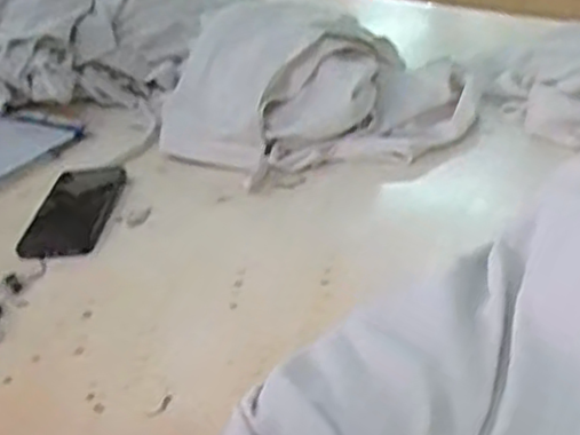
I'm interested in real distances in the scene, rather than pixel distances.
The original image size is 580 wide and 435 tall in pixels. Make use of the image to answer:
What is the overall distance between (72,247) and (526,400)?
0.475 meters

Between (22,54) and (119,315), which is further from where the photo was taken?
(22,54)

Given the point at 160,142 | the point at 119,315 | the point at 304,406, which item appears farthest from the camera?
the point at 160,142

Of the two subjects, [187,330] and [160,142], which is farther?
[160,142]

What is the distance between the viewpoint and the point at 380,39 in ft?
3.283

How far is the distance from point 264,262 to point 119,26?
0.463 m

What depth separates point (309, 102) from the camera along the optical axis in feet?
2.899

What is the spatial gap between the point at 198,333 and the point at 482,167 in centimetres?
36.6

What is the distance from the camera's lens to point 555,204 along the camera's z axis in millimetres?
663

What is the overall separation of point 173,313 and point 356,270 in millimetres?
163

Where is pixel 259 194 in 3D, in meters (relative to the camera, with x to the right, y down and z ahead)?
(-0.032, -0.024, 0.836)

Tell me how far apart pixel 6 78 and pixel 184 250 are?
0.404 meters

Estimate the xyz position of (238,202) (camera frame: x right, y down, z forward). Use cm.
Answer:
(-5.3, -1.5, 83.0)

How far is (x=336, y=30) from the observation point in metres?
0.954

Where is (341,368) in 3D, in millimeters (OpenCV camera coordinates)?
(38, 110, 574)

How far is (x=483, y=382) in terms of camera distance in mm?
554

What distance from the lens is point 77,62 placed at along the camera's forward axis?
1027mm

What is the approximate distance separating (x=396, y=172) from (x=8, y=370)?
1.425ft

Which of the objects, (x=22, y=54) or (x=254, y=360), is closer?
(x=254, y=360)

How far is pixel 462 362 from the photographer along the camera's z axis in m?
0.572

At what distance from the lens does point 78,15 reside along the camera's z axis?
1008mm

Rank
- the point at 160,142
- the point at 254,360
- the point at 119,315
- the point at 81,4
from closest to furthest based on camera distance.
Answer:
the point at 254,360 → the point at 119,315 → the point at 160,142 → the point at 81,4

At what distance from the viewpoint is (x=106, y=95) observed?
3.522 ft
